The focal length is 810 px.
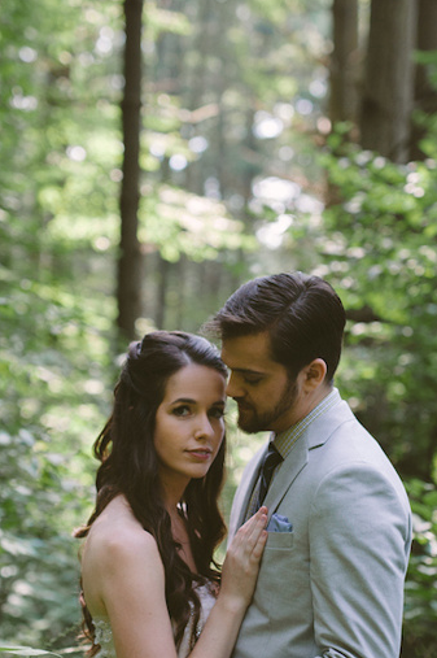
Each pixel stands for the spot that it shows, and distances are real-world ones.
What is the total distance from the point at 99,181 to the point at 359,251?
800cm

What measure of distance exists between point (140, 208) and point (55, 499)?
7.06 m

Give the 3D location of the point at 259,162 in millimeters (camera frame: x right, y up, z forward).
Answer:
(1496, 5978, 30109)

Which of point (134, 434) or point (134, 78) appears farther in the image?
point (134, 78)

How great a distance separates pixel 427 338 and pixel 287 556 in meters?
3.26

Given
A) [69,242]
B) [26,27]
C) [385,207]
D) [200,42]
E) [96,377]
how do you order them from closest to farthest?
[385,207] → [96,377] → [26,27] → [69,242] → [200,42]

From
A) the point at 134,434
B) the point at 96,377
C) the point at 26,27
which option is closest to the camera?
the point at 134,434

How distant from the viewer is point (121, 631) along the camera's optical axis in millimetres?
2189

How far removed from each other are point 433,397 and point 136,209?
214 inches

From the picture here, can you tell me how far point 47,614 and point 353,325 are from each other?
290 cm

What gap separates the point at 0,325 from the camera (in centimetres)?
662

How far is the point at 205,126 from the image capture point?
30441 mm

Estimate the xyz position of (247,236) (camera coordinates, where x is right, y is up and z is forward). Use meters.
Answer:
(0.41, 1.31, 11.82)

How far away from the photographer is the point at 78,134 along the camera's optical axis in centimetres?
1213

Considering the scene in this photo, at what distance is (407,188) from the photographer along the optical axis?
5.10m

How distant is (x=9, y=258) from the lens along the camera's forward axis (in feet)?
36.3

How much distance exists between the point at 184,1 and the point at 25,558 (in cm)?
2810

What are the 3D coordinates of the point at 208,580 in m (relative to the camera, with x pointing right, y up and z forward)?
(-0.03, -0.83, 2.60)

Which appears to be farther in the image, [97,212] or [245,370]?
[97,212]

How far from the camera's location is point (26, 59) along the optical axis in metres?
12.7

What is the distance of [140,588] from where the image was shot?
2206 millimetres

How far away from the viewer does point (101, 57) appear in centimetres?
1483

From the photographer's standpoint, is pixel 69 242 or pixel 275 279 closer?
pixel 275 279
